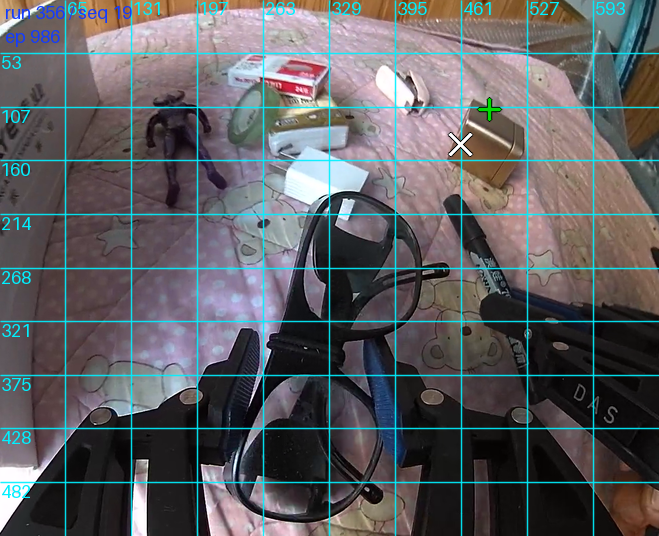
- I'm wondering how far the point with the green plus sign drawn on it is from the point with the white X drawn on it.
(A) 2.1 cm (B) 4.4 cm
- B
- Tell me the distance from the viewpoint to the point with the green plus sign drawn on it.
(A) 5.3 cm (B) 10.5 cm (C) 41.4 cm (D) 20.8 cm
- D
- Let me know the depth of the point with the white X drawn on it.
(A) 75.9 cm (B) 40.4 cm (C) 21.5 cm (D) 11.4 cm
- C
